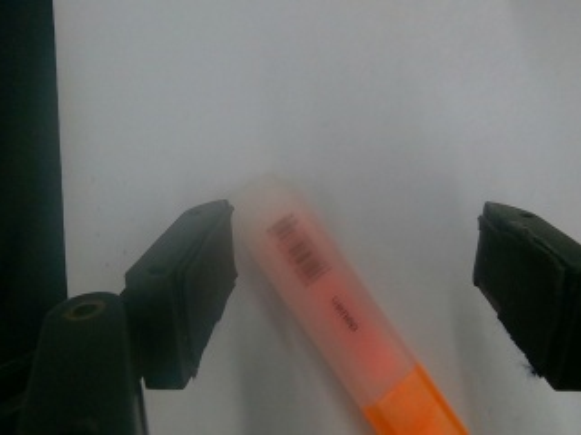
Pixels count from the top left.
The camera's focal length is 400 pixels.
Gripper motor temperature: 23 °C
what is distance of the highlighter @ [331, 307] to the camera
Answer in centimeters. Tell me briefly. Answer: The camera is 12.9 cm from the highlighter @ [331, 307].
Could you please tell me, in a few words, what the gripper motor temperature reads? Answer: 23 °C
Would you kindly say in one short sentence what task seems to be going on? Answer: The gripper seems to be lining up to pick up a pen-like object from a pale surface.
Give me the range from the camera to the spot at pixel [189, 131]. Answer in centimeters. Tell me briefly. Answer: 15.1 cm from the camera.
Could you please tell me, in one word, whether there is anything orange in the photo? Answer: Yes
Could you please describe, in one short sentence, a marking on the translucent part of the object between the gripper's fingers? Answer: It has a dark striped barcode printed on it.
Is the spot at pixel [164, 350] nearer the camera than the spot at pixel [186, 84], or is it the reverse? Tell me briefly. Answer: It looks like the spot at pixel [164, 350] is nearer.
